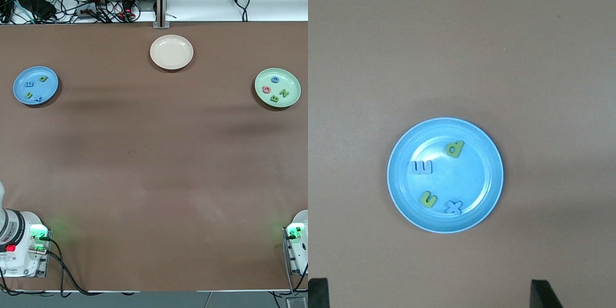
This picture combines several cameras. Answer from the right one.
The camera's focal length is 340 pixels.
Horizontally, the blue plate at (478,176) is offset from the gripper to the right.
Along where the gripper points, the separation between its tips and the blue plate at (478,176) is 0.443 m.
